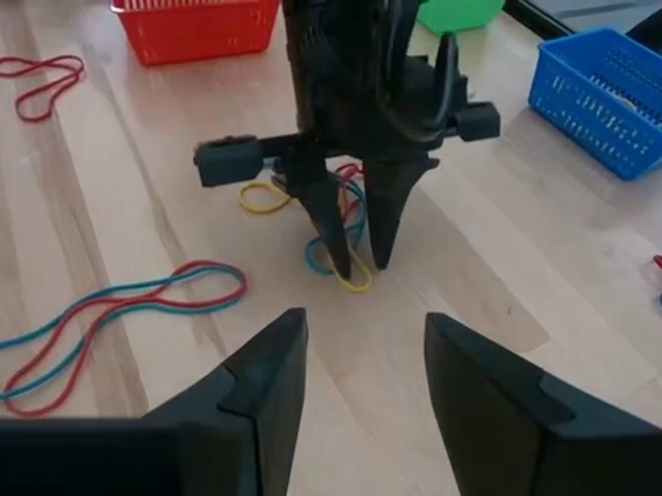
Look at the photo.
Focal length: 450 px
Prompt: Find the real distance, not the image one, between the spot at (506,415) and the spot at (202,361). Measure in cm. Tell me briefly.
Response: Best guess: 21.0 centimetres.

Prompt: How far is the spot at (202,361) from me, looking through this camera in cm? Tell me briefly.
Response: Roughly 24.9 centimetres.

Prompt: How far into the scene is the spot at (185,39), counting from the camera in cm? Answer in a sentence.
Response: The camera is 40.1 centimetres from the spot at (185,39).

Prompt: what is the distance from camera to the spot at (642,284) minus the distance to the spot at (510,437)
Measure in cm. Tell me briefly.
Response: 25.7 centimetres behind.

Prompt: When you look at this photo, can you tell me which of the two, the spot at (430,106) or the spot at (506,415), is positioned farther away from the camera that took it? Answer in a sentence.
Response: The spot at (430,106) lies farther out.

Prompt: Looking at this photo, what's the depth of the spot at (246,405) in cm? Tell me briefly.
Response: Estimated at 6.1 centimetres.

